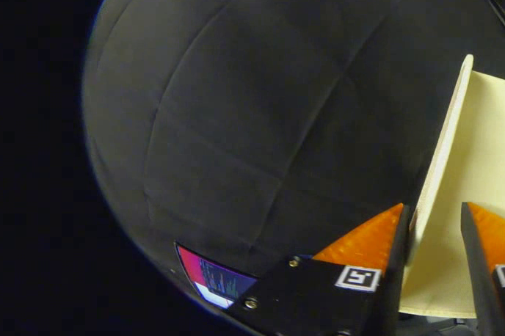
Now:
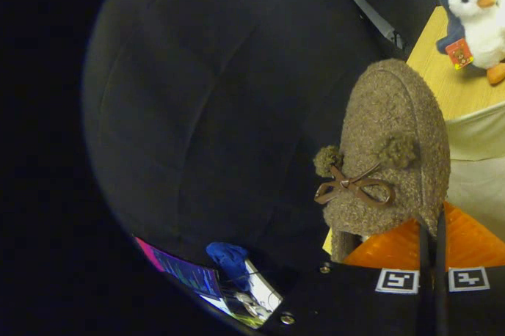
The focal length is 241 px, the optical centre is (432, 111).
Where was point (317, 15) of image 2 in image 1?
[455, 8]
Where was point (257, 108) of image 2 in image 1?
[390, 106]
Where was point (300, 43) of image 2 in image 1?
[440, 36]
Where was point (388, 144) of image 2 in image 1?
moved
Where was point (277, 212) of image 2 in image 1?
hidden
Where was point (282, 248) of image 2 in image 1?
hidden
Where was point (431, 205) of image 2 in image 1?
moved
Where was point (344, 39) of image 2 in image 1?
[483, 36]
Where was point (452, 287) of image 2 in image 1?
on the gripper
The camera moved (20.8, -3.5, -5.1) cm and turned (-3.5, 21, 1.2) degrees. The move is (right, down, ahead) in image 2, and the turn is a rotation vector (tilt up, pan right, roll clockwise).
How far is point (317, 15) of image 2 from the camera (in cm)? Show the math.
Match in image 1: (455, 8)
Lens distortion: too large to triangulate
Estimated depth ~ 69.6 cm
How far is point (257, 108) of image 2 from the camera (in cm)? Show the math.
Match in image 1: (390, 106)
Lens distortion: too large to triangulate
Estimated depth ~ 60.2 cm
